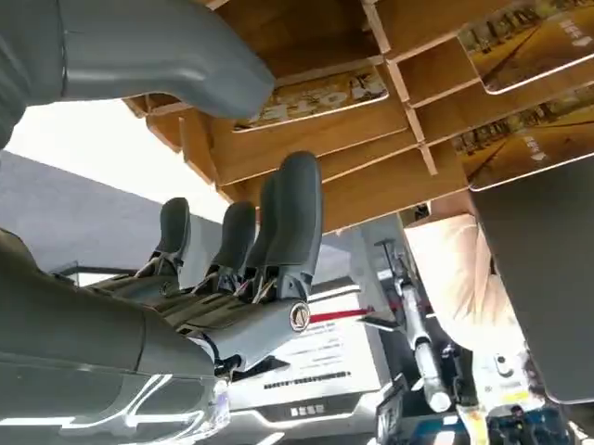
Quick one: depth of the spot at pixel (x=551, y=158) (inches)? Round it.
6
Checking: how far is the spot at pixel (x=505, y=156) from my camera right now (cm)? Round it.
17
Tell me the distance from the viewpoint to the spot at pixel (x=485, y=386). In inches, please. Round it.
70
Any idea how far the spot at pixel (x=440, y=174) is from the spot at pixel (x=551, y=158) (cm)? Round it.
6
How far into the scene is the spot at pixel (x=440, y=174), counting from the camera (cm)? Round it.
21
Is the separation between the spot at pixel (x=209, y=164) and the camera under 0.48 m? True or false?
true
